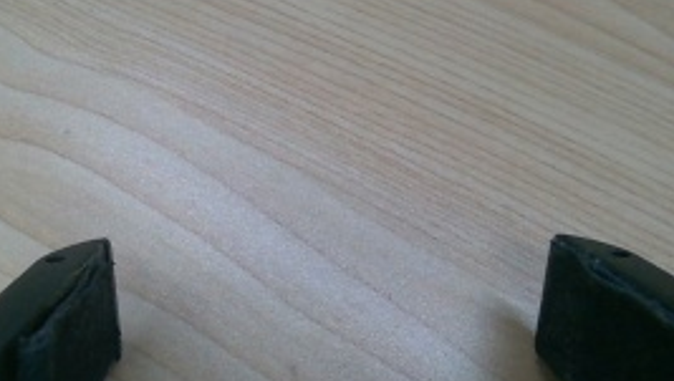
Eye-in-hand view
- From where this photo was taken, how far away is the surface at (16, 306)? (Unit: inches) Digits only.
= 2.5
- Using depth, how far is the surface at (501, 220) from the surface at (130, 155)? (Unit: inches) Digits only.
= 3.3
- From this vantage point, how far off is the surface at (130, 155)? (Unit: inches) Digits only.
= 4.8
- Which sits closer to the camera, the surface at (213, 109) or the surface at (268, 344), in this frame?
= surface at (268, 344)
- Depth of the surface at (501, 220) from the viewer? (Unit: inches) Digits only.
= 4.8
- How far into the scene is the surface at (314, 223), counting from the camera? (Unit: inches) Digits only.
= 4.6
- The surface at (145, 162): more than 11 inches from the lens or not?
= nope
